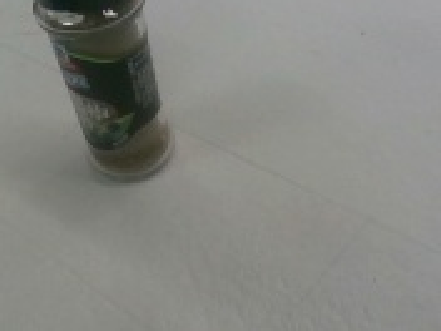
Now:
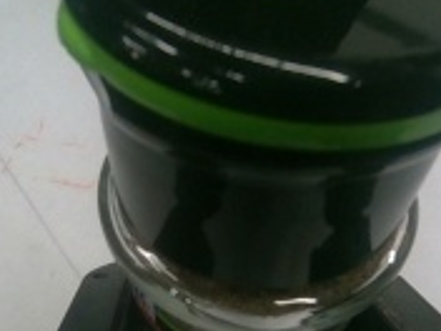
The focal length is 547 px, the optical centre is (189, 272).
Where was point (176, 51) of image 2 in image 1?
out of view
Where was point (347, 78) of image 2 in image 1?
out of view
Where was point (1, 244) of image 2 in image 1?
out of view
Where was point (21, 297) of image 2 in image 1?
[20, 86]
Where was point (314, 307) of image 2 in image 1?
moved
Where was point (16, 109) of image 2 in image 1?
out of view
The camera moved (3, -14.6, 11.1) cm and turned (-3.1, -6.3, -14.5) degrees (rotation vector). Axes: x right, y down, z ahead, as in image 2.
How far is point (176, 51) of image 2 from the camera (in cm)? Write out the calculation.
In image 1: out of view, so can't triangulate
Depth by eye ≈ 4.1 cm
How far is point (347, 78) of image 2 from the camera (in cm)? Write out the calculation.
In image 1: out of view, so can't triangulate
Depth by eye ≈ 4.0 cm
